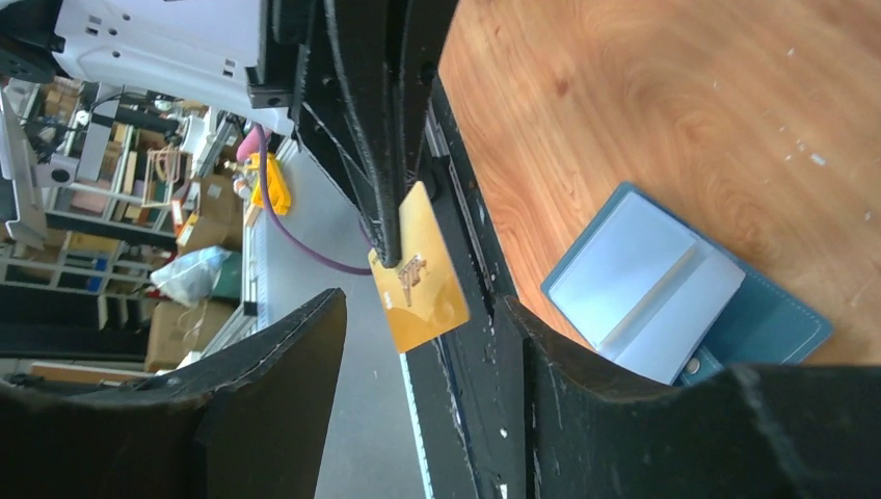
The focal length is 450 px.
gap fingertips the gold credit card ... 3.2 cm.
